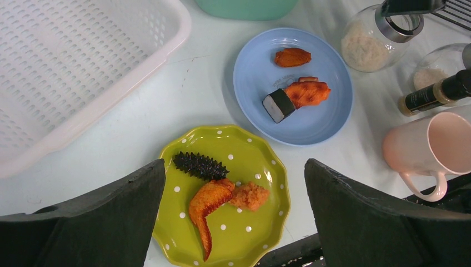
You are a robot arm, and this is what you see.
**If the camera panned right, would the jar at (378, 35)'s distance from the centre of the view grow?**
no

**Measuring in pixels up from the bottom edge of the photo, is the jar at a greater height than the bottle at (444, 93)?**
yes

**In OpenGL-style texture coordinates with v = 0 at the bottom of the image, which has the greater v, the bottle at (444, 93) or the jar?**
the jar

